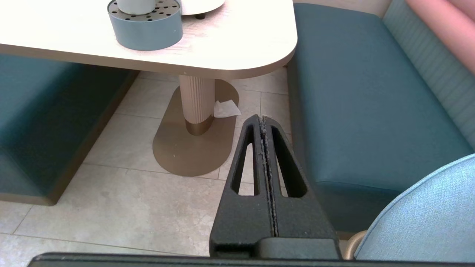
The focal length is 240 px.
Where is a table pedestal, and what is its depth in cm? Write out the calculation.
Position in the image: (195, 134)
Opposite edges: (161, 121), (233, 133)
Span in pixels = sqrt((233 - 161)^2 + (133 - 121)^2) = 73 px
True span ≈ 38.1 cm
Depth = focal length * true span / span in pixels = 240 * 38.1 / 73 = 125.3 cm
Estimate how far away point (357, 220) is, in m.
0.74
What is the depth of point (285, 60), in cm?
44.6
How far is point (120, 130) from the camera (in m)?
1.17
